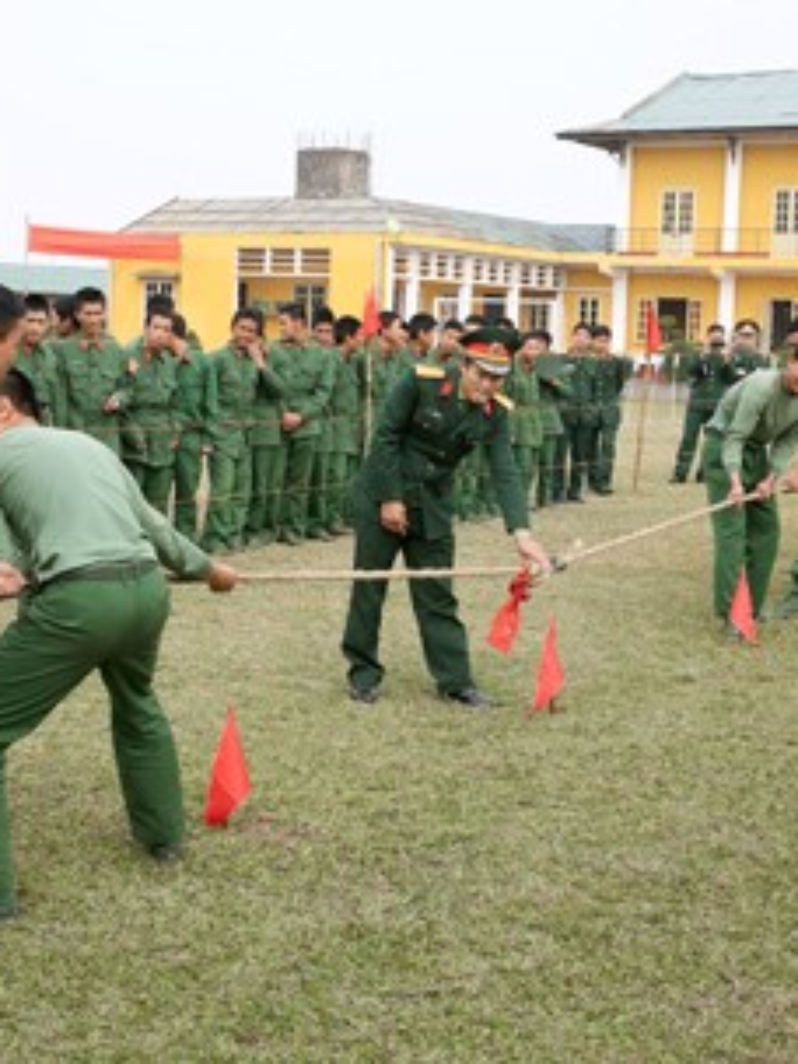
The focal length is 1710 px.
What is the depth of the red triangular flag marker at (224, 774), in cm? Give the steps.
Edge pixels: (233, 708), (210, 826)
Real span across the line of sight: about 40.3 cm
Apparent span = sqrt((233 - 210)^2 + (826 - 708)^2) = 120 px
Depth = focal length * real span / apparent span = 1710 * 40.3 / 120 = 574.3 cm
